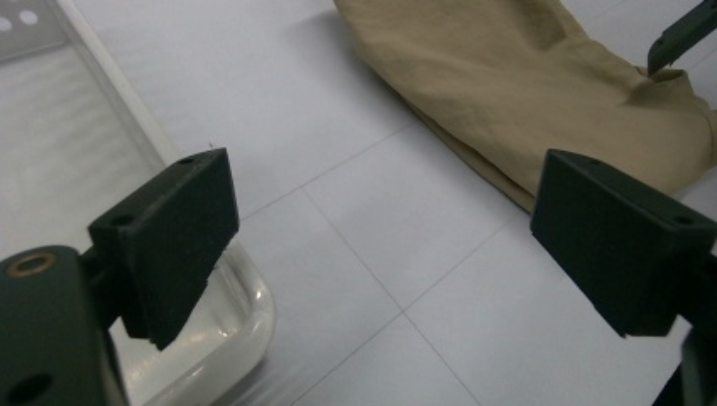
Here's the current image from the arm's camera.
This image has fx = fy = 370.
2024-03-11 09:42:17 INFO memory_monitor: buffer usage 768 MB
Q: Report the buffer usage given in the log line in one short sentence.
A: The buffer usage is 768 MB.
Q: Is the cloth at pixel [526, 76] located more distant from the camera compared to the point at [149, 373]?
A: Yep.
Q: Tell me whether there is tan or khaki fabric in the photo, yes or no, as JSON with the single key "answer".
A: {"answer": "yes"}
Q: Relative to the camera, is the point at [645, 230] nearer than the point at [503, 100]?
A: Yep.
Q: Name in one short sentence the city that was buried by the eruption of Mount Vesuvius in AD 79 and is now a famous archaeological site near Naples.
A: The city was Pompeii.
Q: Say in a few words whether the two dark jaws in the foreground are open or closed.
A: Open, spread apart
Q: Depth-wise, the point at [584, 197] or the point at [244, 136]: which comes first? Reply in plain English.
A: Out of the point at [584, 197] and the point at [244, 136], closest to the camera is the point at [584, 197].
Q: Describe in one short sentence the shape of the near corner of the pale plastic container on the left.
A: The container's near corner is rounded.
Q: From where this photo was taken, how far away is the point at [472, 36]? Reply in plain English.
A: Measured from the camera, the point at [472, 36] is 0.249 m away.
